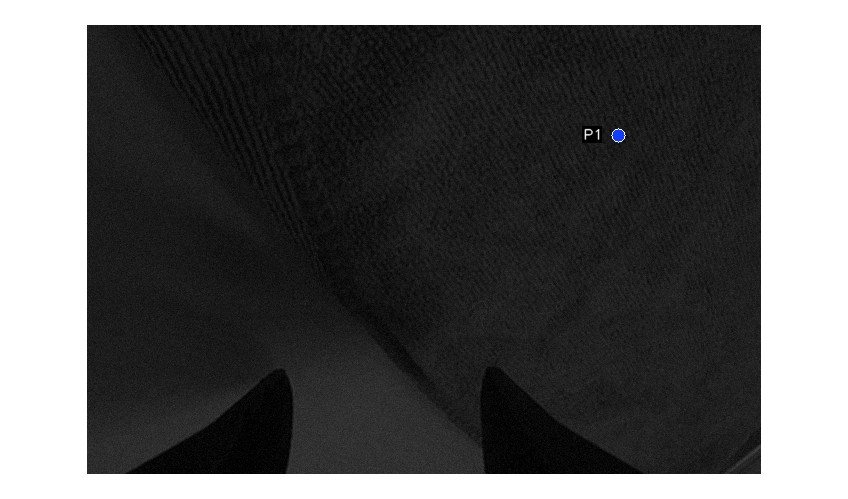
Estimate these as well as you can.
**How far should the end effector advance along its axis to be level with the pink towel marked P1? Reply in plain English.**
3.8 cm forward.

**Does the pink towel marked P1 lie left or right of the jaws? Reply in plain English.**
Right, I think.

